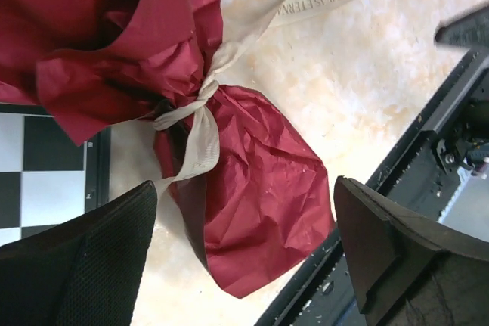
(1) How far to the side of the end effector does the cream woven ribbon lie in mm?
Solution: right: 61 millimetres
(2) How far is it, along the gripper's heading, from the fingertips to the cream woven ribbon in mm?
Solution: 244 millimetres
